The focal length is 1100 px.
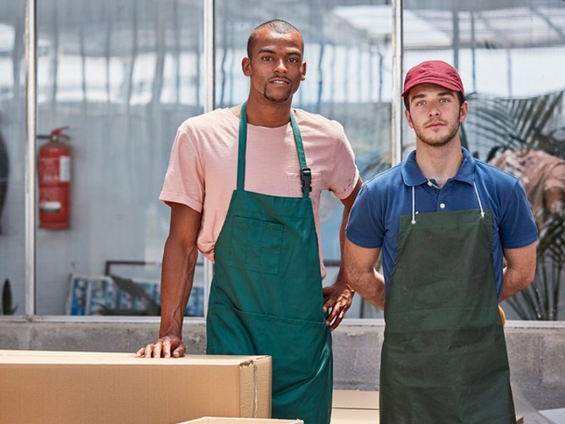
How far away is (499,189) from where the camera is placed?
3157 millimetres

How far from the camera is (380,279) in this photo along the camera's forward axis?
3.36 meters

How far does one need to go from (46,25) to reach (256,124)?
3.00 meters

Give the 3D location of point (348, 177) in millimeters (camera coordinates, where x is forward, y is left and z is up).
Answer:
(3561, -215, 111)

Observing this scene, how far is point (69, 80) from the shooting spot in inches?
236

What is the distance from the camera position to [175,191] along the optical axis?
3297 mm

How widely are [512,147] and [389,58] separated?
0.78m

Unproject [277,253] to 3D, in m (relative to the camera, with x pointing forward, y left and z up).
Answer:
(3.25, 0.01, -0.12)

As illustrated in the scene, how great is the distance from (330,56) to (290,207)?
2629 millimetres

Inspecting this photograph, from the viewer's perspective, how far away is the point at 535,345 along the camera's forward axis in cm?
542

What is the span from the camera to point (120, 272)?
19.4 ft

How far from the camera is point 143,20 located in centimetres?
595

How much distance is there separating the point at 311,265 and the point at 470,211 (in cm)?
50

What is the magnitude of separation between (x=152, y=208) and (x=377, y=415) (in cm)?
192

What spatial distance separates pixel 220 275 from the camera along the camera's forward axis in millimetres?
3267

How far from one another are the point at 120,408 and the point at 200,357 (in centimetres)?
27

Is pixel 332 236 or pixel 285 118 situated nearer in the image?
pixel 285 118

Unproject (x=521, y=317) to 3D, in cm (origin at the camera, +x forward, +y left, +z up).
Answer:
(552, -119, -53)

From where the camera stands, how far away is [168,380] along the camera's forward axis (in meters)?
2.89

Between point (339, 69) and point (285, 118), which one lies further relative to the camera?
point (339, 69)

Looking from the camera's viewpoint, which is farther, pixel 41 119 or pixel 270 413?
pixel 41 119
